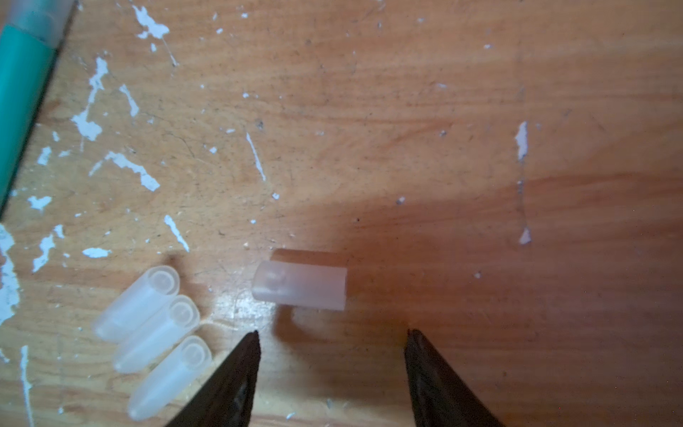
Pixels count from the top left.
Compute the depth of the single pen cap at pixel (300, 285) in camera coordinates. [inches] Tell me briefly. -> 3.8 in or so.
How far are the single pen cap at pixel (300, 285) and point (360, 298) from each other? [inches] Tell me briefly. -> They're about 1.0 in apart.
Under 6.3 in from the camera, point (135, 200)? (yes/no) -> Yes
Guess how far point (493, 91) is from the lens. [inches] Tell me briefly. -> Point (493, 91) sits about 3.5 in away.
From this vantage point, how far off is point (360, 298)? [inches] Tell me briefly. -> 3.9 in, roughly.
